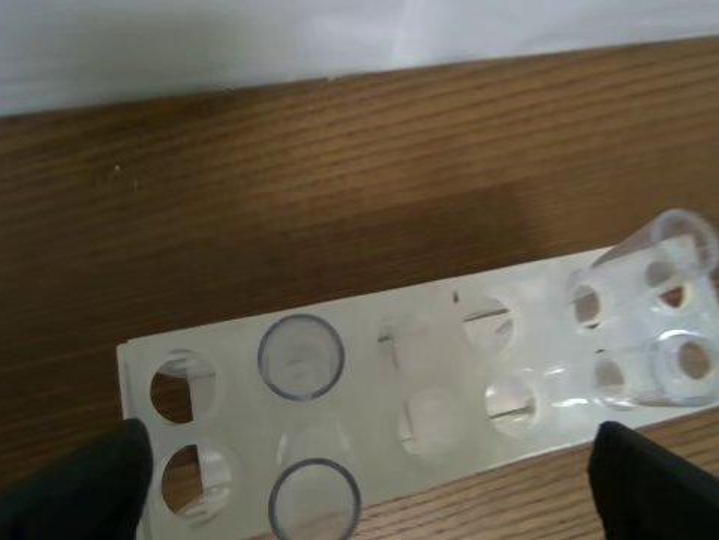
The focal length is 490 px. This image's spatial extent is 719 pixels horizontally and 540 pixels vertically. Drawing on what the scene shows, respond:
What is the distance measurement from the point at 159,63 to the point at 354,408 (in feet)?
0.639

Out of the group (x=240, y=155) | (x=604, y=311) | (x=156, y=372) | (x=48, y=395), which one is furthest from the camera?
(x=240, y=155)

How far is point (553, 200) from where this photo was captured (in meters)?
0.261

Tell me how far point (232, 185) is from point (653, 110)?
9.85 inches

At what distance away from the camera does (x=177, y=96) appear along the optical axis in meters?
0.251

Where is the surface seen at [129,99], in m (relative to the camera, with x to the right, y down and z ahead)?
(-0.117, -0.087, 0.249)

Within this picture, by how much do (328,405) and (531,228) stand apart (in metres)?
0.168

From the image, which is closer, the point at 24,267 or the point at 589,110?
the point at 24,267

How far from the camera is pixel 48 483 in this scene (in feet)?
0.236

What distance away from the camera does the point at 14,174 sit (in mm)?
231

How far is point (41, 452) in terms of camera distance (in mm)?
198

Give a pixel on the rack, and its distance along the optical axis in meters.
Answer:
(423, 396), 0.137 meters

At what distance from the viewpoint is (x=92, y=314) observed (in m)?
0.216

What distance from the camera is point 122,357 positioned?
12.7 centimetres

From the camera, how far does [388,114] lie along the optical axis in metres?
0.262

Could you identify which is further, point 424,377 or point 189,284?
point 189,284

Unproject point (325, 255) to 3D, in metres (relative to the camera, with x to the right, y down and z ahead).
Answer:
(-0.016, -0.007, 0.235)

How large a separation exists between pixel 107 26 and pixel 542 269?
204 millimetres
